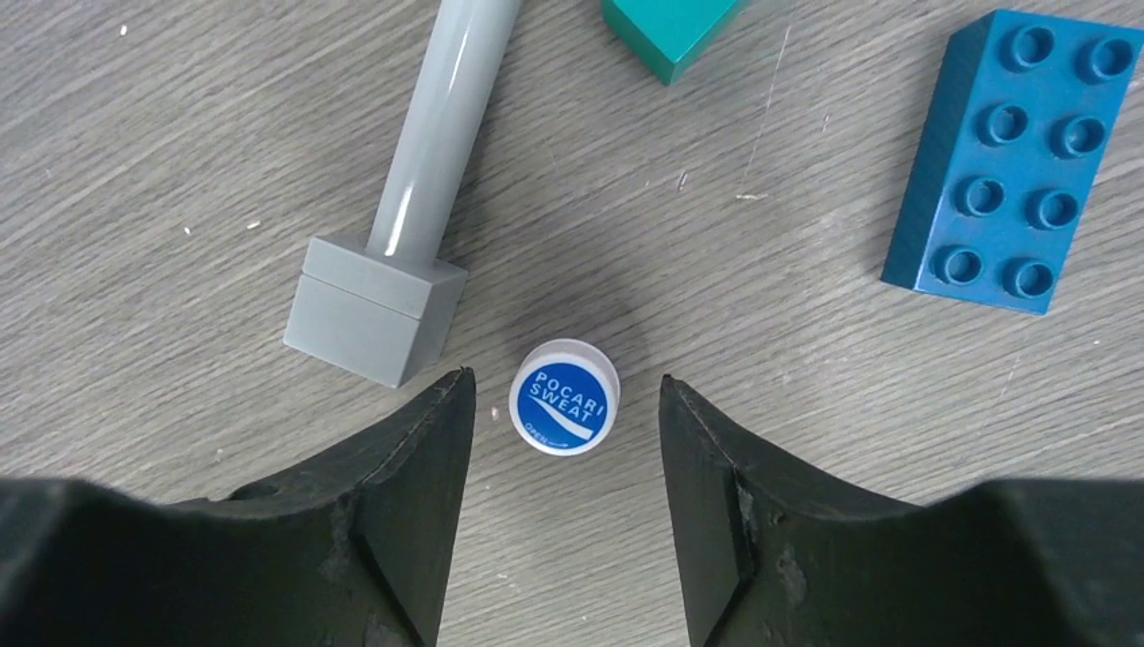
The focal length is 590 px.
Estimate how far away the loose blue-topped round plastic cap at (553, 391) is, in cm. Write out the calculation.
Physical span ≈ 3.0 cm
Edge pixels: (517, 373), (614, 422)
Span in pixels = √((614 - 517)² + (422 - 373)²) = 109 px
Distance = focal length · physical span / span in pixels = 590 · 3.0 / 109 = 16.2 cm
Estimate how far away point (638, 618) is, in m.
0.184
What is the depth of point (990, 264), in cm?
13.6
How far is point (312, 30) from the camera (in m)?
0.161
